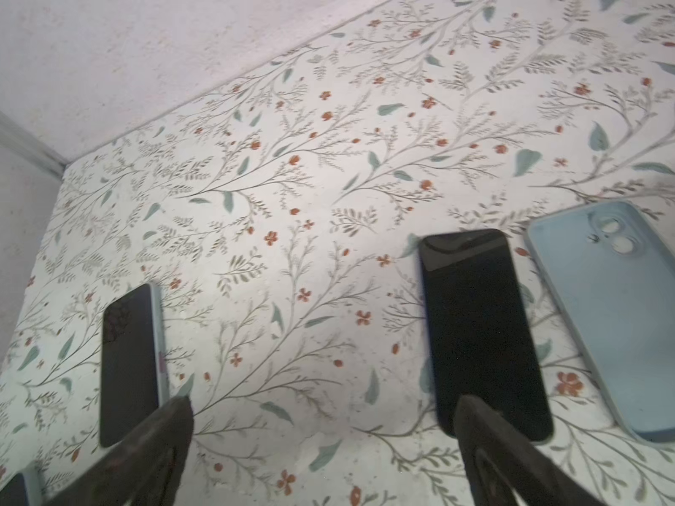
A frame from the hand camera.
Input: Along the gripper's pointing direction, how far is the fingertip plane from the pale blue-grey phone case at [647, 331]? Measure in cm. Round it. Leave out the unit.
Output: 8
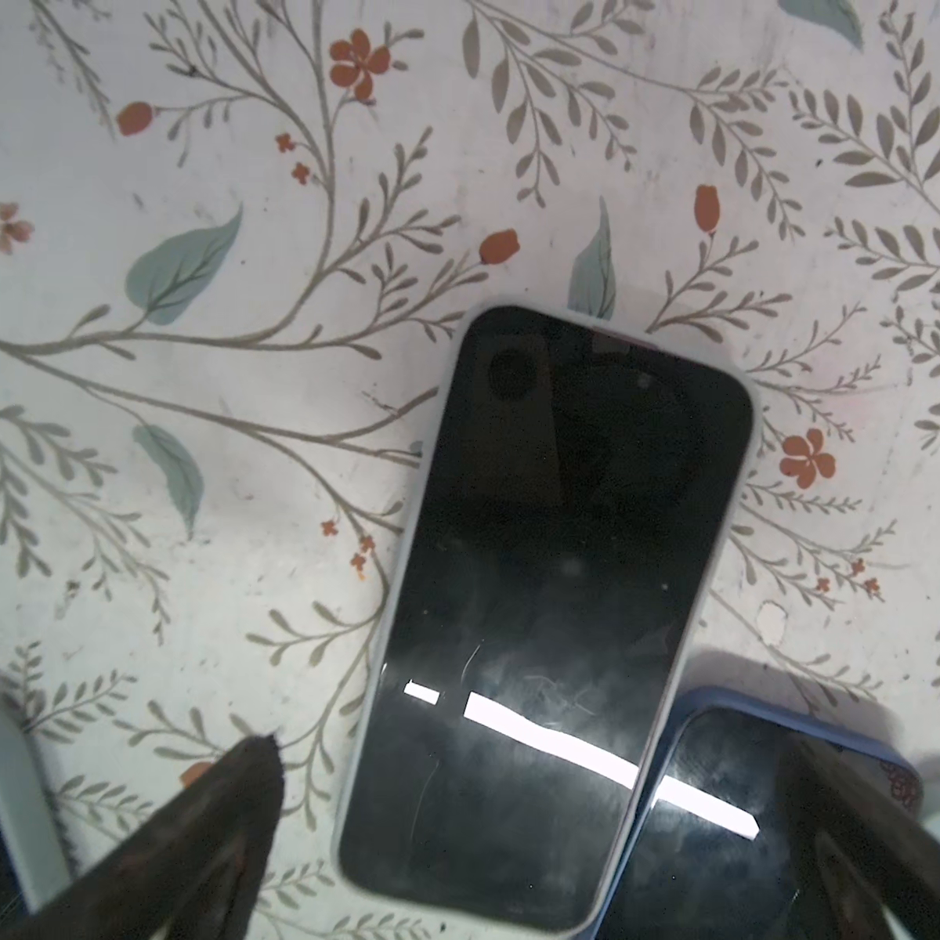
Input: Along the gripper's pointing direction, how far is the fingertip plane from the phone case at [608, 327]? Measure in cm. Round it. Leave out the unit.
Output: 6
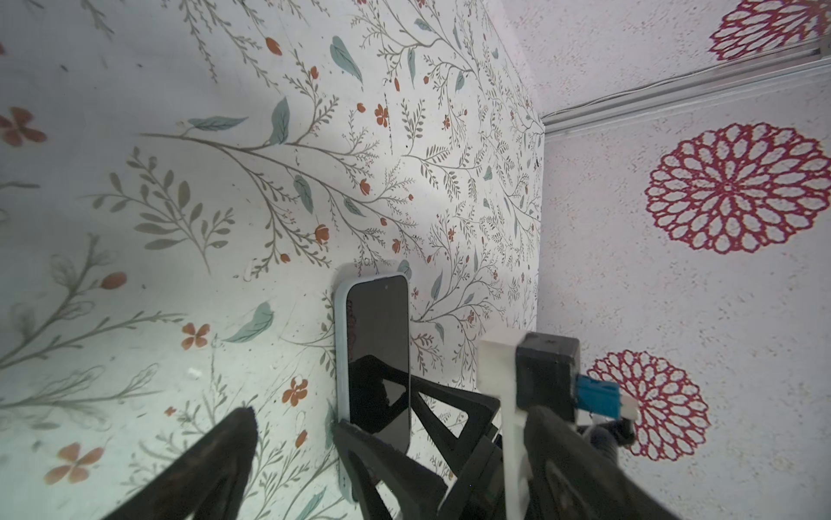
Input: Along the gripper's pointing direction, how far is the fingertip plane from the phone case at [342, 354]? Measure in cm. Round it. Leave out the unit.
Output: 9
